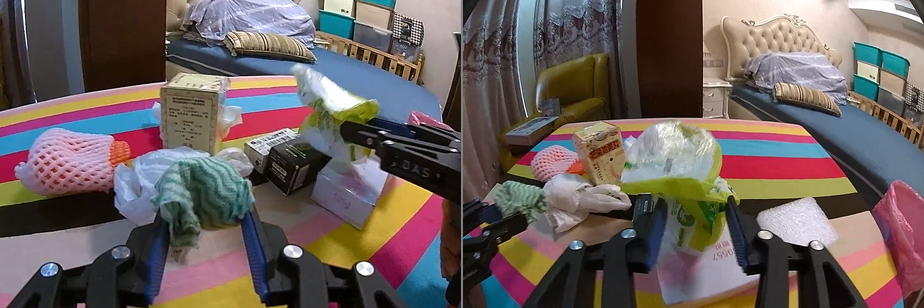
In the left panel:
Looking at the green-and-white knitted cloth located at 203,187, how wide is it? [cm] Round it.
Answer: 4cm
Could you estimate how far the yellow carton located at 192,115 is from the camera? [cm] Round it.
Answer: 21cm
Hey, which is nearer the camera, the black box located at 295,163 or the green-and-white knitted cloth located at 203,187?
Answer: the green-and-white knitted cloth
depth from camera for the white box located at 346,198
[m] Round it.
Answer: 0.20m
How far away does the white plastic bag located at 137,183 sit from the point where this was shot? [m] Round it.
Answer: 0.17m
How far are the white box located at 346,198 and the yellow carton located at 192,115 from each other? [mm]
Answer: 162mm
